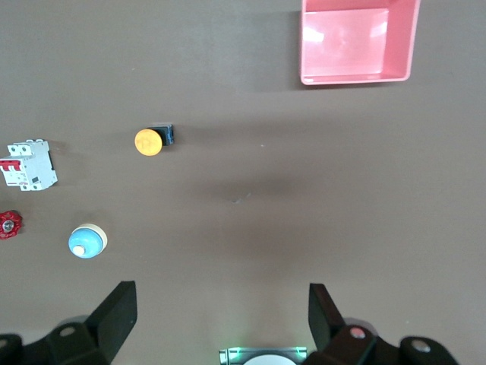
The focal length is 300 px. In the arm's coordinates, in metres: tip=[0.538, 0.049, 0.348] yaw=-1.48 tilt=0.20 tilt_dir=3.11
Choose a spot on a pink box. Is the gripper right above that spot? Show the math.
Pink box: pixel (358, 42)
Going straight down, the gripper lands at: (241, 153)
Offset right in the image ≈ 0.177 m
Offset up in the image ≈ 0.172 m
Image right, in the arm's axes = (cos(yaw), sin(yaw)) = (cos(-1.48), sin(-1.48)) = (0.091, -0.996)
Image up, in the arm's axes = (-sin(yaw), cos(yaw)) = (0.996, 0.091)
Move = offset right × image right + offset up × image up = 0.177 × (0.091, -0.996) + 0.172 × (0.996, 0.091) = (0.187, -0.161) m
Target = tip + move = (0.538, 0.049) + (0.187, -0.161) = (0.725, -0.112) m
Distance to move = √(0.187² + (-0.161)²) = 0.247 m
Lined up (within 0.02 m)? 0.247 ≥ 0.02, so no
